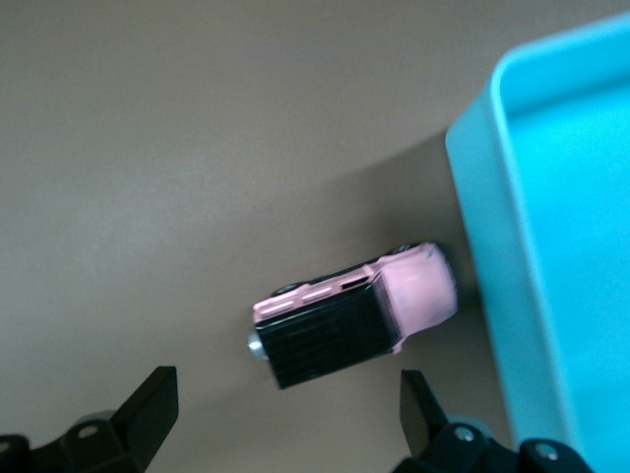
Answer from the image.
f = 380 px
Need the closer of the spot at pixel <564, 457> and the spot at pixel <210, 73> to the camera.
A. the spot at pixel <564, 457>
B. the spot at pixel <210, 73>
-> A
